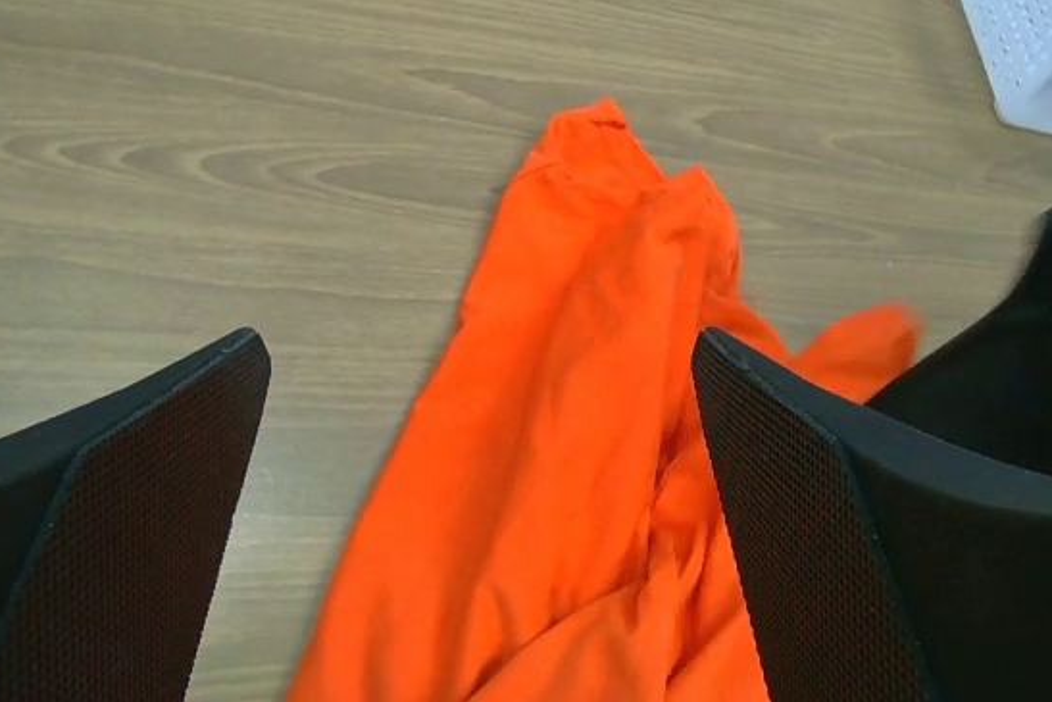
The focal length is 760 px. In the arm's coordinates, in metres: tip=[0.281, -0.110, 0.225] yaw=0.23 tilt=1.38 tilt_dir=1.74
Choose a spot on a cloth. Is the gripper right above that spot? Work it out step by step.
Cloth: pixel (537, 556)
Where the gripper would land: (346, 514)
Offset right in the picture ≈ 0.072 m
Offset up in the picture ≈ -0.019 m
Picture right, in the arm's axes = (cos(yaw), sin(yaw)) = (cos(0.23), sin(0.23)) = (0.974, 0.228)
Picture up, in the arm's axes = (-sin(yaw), cos(yaw)) = (-0.228, 0.974)
Move = offset right · picture right + offset up · picture up = 0.072 · (0.974, 0.228) + (-0.019) · (-0.228, 0.974) = (0.074, -0.002) m
Target = tip + move = (0.281, -0.110) + (0.074, -0.002) = (0.355, -0.112) m
Length of the move = √(0.074² + (-0.002)²) = 0.074 m
Lined up (within 0.02 m)? 0.074 ≥ 0.02, so no
